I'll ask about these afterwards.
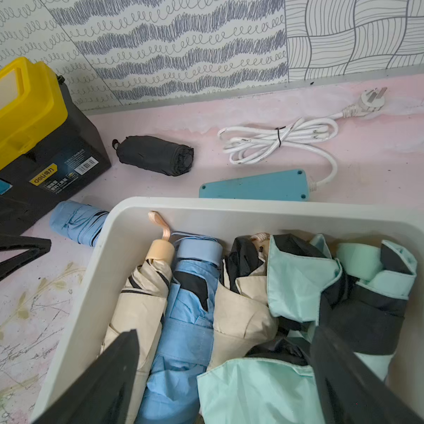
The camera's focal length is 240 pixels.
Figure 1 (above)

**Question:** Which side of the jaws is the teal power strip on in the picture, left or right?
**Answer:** Right.

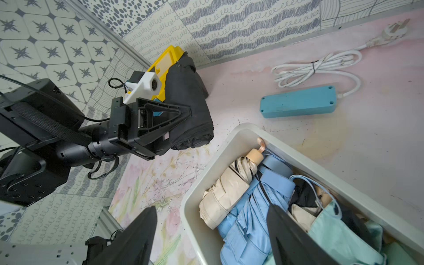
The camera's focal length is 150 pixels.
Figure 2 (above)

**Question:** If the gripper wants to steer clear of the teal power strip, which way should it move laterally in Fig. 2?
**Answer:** Left.

